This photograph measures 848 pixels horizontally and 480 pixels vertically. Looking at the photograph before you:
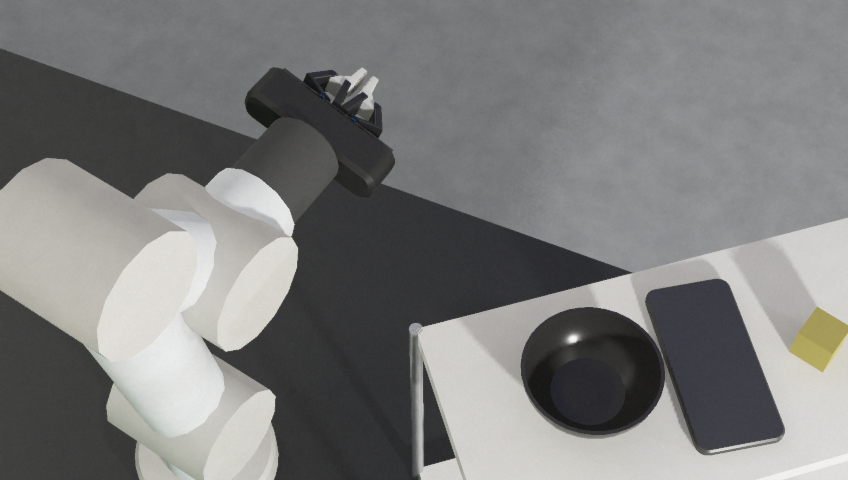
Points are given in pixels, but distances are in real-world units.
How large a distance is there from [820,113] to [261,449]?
1.825 m

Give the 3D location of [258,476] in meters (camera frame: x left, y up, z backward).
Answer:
(0.158, -0.226, -1.254)

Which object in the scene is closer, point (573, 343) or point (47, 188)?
point (47, 188)

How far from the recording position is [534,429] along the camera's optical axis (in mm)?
1001

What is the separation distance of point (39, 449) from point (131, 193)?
31.8cm

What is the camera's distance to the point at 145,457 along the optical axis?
126.5cm

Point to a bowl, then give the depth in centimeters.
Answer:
[592,372], 102.4 centimeters

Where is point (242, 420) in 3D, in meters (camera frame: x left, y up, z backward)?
(0.161, -0.160, -1.166)

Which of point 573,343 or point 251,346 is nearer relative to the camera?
point 573,343

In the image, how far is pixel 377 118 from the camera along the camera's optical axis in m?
1.156

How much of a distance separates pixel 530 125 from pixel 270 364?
1.457m

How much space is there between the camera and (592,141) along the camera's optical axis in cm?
269.5

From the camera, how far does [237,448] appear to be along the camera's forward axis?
1.188 meters

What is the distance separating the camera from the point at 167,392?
3.482ft

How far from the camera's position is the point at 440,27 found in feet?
9.416

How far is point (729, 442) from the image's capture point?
0.986 m

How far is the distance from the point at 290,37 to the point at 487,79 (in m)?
0.442
